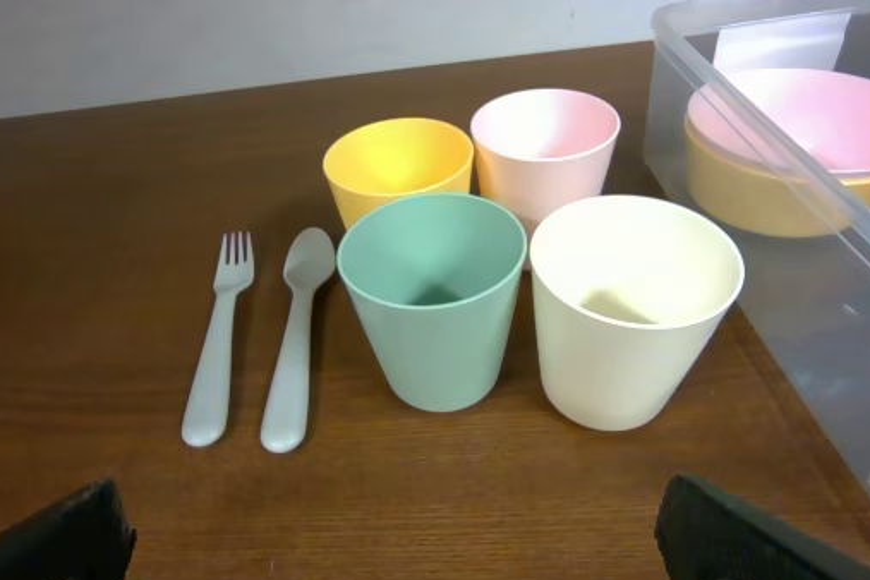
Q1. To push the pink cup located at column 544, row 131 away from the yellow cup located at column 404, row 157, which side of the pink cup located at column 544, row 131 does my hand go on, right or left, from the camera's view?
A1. left

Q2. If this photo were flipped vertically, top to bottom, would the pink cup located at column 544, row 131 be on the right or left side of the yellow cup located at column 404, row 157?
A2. right

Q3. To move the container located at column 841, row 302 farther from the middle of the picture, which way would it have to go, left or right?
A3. right

